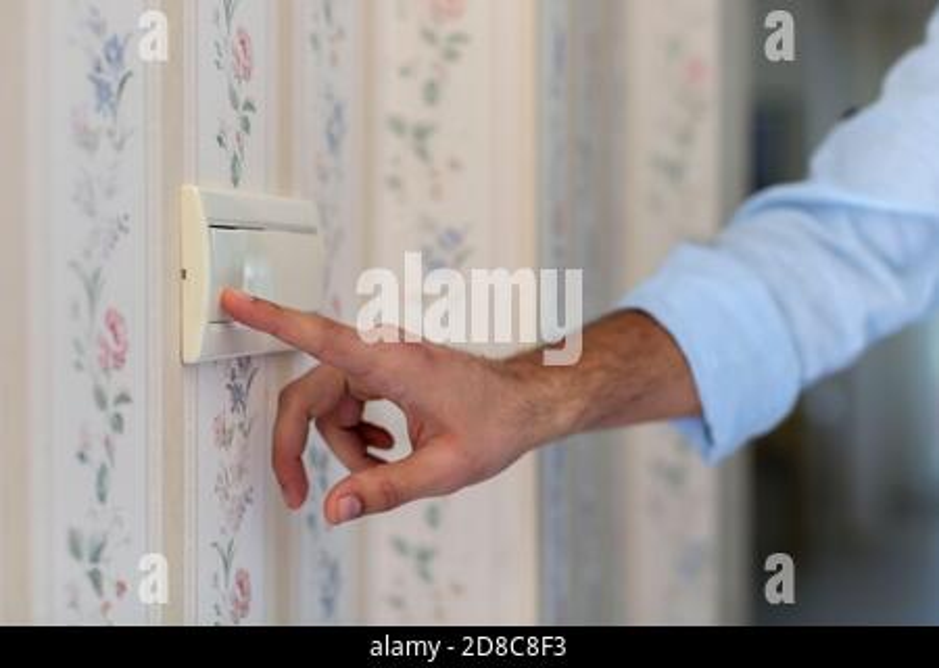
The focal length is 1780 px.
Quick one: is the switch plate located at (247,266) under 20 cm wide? yes
